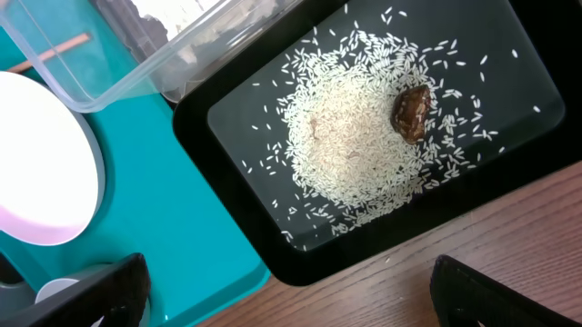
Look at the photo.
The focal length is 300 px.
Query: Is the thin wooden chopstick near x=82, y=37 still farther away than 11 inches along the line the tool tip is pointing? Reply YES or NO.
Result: NO
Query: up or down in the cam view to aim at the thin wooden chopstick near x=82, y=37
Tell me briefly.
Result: Up, in the camera frame.
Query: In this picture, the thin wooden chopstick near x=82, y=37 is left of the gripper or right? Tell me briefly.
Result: I'm going with left.
